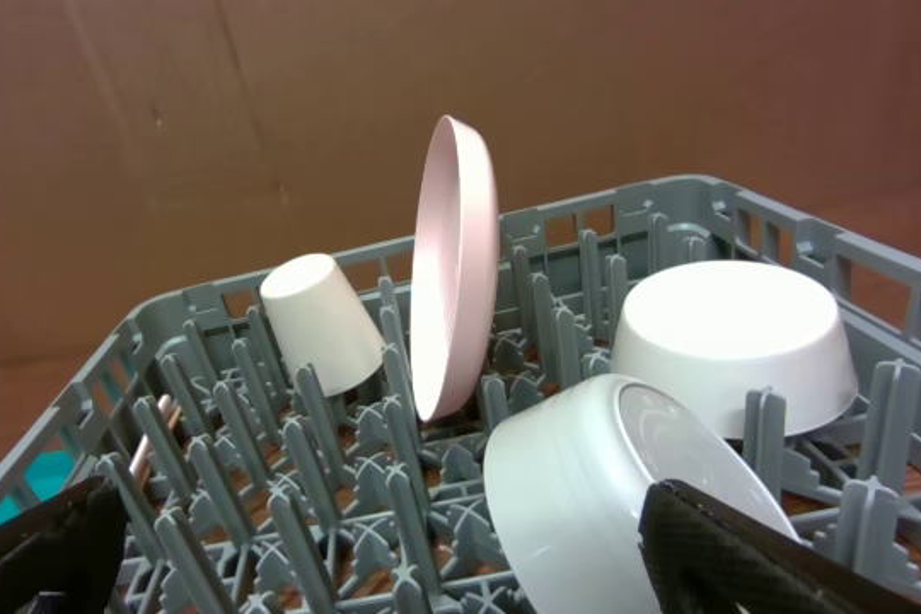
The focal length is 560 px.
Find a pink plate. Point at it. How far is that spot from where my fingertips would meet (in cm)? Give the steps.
Where the fingertips would meet: at (381, 508), depth: about 9.5 cm
Pink plate: at (461, 185), depth: about 26.6 cm
Forward = object depth - fingertip depth = 26.6 - 9.5 = 17.1 cm
Right of the fingertips: about 3.8 cm
Down from the fingertips: about -9.2 cm
Total distance = sqrt(forward^2 + right^2 + down^2) = sqrt(17.1^2 + 3.8^2 + (-9.2)^2) = 19.8 cm
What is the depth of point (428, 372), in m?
0.380
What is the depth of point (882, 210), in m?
0.538
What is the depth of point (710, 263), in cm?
32.5
